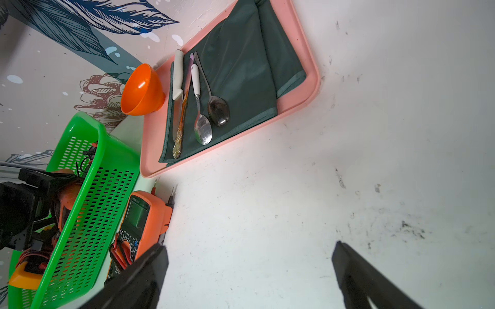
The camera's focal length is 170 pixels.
Pointing the fingers straight at the pink tray seen at 301,95 calls for a shift of 0.069 meters to the right and 0.048 meters up.
Lining my fingers up with the green basket seen at 81,248 takes a sideways move of 0.320 meters to the left.
For the fingertips to be even with the green basket seen at 81,248, the arm must advance 0.154 meters.
